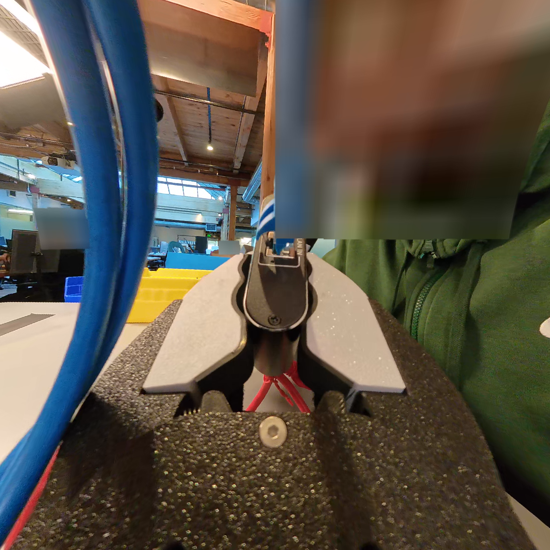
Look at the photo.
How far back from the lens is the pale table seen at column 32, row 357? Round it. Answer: Around 33 centimeters.
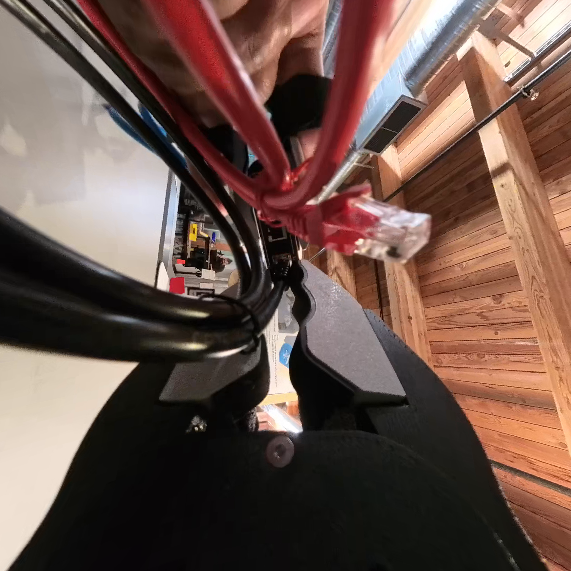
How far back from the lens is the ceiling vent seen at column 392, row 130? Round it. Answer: Around 258 centimeters.
